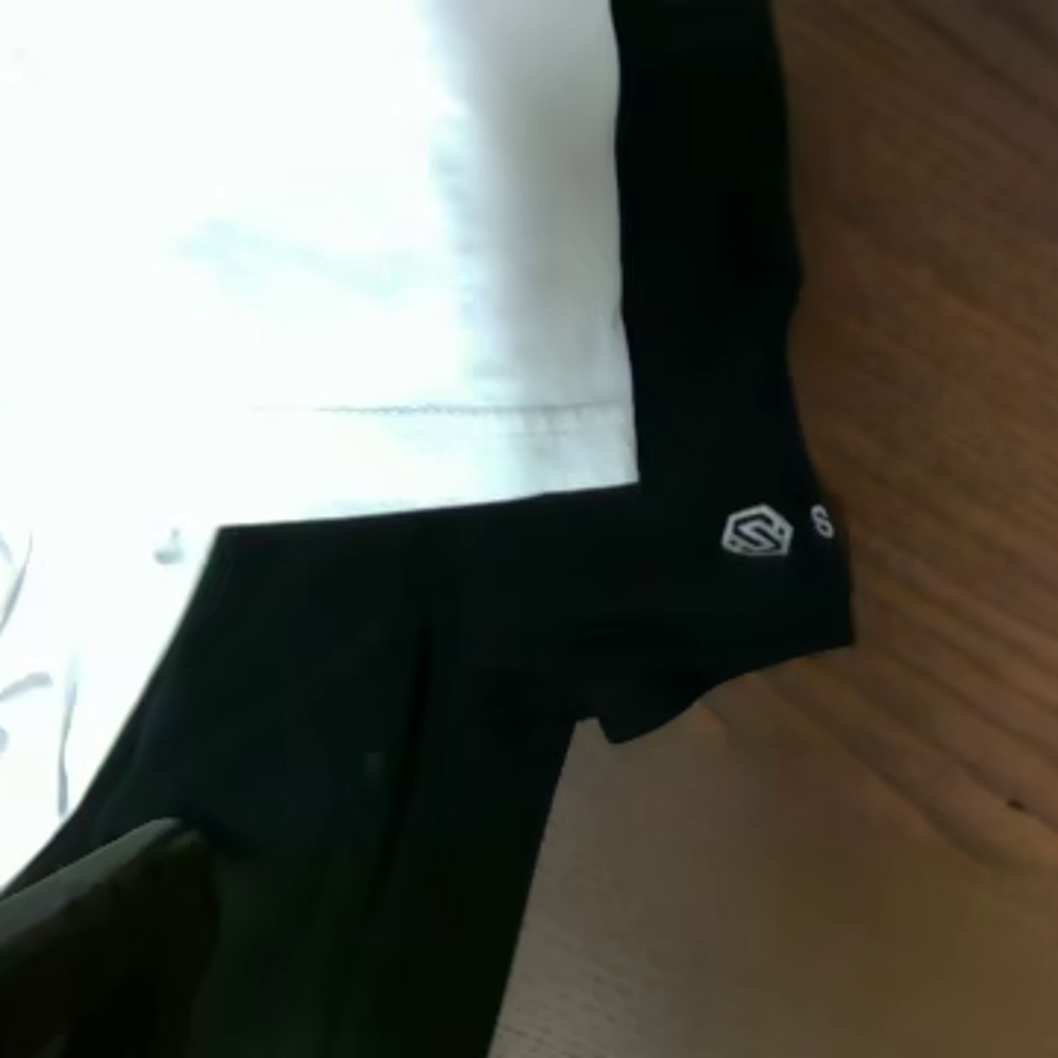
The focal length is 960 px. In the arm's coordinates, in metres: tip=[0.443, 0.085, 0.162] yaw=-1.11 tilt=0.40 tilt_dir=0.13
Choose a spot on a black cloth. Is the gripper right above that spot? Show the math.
Black cloth: at (398, 656)
Spot straight below the gripper: (586, 625)
Offset right in the picture ≈ -0.047 m
Offset up in the picture ≈ -0.009 m
Picture right, in the arm's axes = (cos(yaw), sin(yaw)) = (cos(-1.11), sin(-1.11)) = (0.445, -0.896)
Picture up, in the arm's axes = (-sin(yaw), cos(yaw)) = (0.896, 0.445)
Move = offset right × picture right + offset up × picture up = -0.047 × (0.445, -0.896) + (-0.009) × (0.896, 0.445) = (-0.029, 0.038) m
New position = tip + move = (0.443, 0.085) + (-0.029, 0.038) = (0.414, 0.123) m
Length of the move = √((-0.029)² + 0.038²) = 0.048 m
Lined up (within 0.02 m)? 0.048 ≥ 0.02, so no
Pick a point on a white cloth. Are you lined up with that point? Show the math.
White cloth: at (174, 274)
Spot straight below the gripper: (586, 625)
Offset right in the picture ≈ -0.095 m
Offset up in the picture ≈ 0.082 m
Picture right, in the arm's axes = (cos(yaw), sin(yaw)) = (cos(-1.11), sin(-1.11)) = (0.445, -0.896)
Picture up, in the arm's axes = (-sin(yaw), cos(yaw)) = (0.896, 0.445)
Move = offset right × picture right + offset up × picture up = -0.095 × (0.445, -0.896) + 0.082 × (0.896, 0.445) = (0.031, 0.122) m
New position = tip + move = (0.443, 0.085) + (0.031, 0.122) = (0.474, 0.207) m
Length of the move = √(0.031² + 0.122²) = 0.126 m
Lined up (within 0.02 m)? 0.126 ≥ 0.02, so no
